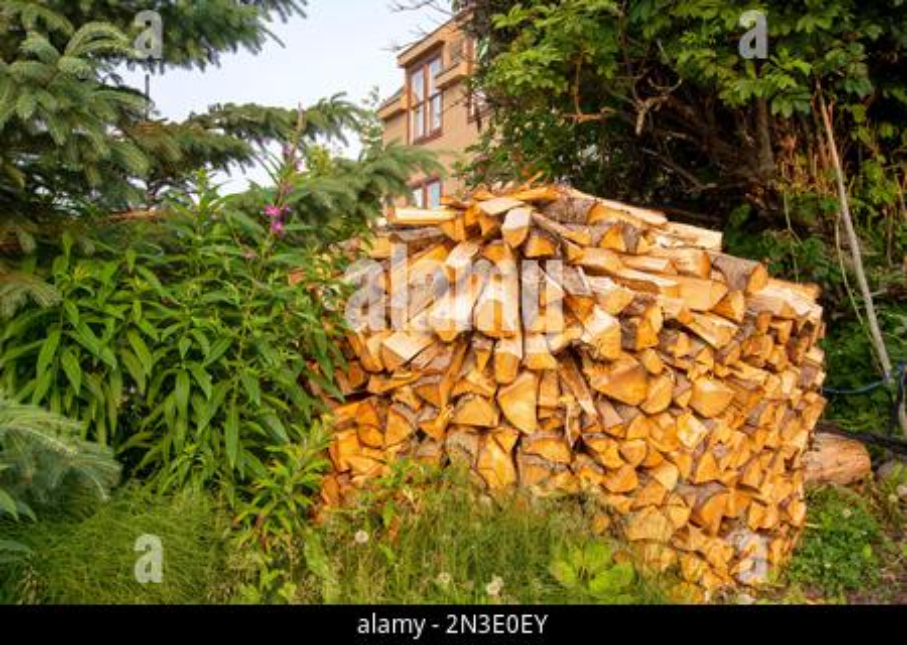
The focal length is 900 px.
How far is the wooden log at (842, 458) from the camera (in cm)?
480.1
